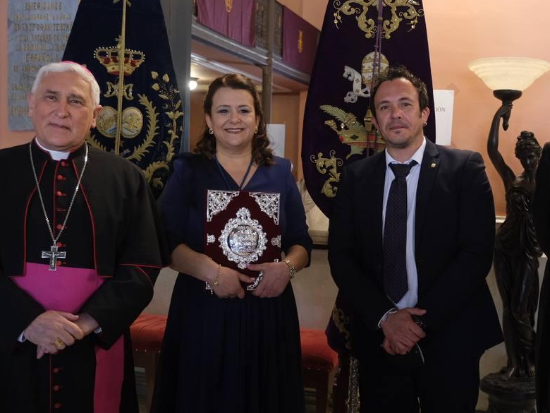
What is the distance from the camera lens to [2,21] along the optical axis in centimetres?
490

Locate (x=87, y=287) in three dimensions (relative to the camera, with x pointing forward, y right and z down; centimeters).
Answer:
(219, -53, 23)

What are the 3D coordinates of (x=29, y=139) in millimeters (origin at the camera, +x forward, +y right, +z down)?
(4820, -1504, -408)

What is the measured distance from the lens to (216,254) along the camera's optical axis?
2470 millimetres

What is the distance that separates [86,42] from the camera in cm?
299

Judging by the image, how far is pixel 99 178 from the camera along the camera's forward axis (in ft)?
7.42

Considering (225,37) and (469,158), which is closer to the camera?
(469,158)

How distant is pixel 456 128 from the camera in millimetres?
4890

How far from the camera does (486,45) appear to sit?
4807 mm

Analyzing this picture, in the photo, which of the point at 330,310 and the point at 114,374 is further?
the point at 330,310

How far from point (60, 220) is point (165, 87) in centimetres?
96

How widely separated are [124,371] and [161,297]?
210 cm

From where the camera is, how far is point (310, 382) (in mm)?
3573

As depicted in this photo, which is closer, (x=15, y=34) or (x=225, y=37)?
(x=15, y=34)

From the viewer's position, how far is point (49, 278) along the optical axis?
7.07 ft

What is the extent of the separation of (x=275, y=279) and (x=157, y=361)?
61.4 inches

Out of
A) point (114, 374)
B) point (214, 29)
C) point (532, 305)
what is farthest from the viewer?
point (214, 29)

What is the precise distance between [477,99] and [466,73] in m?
0.18

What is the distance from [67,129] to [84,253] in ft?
1.15

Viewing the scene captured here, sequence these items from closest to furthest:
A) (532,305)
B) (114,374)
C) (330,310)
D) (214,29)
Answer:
(114,374) → (532,305) → (330,310) → (214,29)

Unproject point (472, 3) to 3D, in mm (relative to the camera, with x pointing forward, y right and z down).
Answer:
(4813, 1237, -1268)

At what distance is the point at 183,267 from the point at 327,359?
1312 millimetres

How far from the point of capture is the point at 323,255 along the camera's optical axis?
4.30 m
